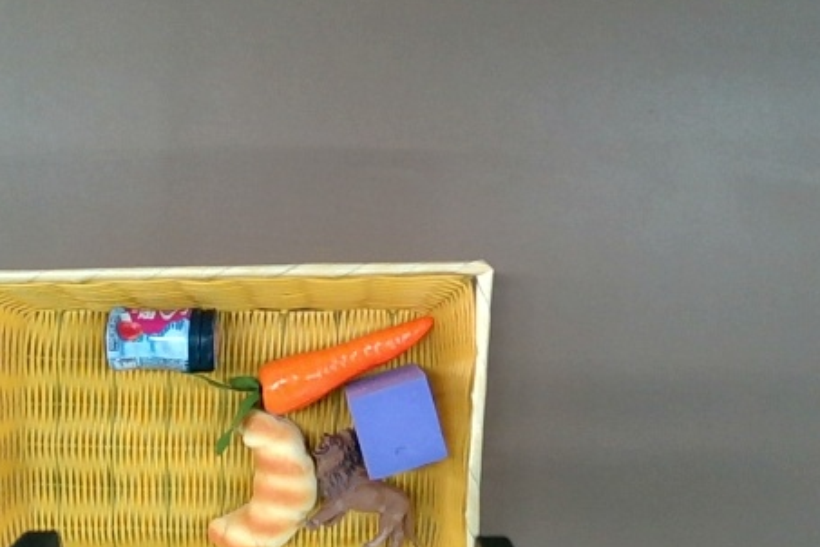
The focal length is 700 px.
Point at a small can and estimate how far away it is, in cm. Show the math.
Pixel: (158, 341)
Opposite edges: (105, 338), (214, 341)
Apparent size = √((214 − 105)² + (341 − 338)²) = 109 px
Physical size ≈ 7.9 cm
Depth = focal length × physical size / apparent size = 700 × 7.9 / 109 = 50.7 cm
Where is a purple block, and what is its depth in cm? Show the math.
Pixel: (395, 424)
Opposite edges: (383, 373), (410, 469)
Apparent size = √((410 − 383)² + (469 − 373)²) = 100 px
Physical size ≈ 7.1 cm
Depth = focal length × physical size / apparent size = 700 × 7.1 / 100 = 49.7 cm
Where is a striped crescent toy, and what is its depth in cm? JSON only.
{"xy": [266, 489], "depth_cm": 53.7}
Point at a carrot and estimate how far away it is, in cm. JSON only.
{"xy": [344, 366], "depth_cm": 52.8}
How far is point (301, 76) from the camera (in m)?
0.538
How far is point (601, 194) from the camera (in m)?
0.547
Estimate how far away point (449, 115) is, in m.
0.541
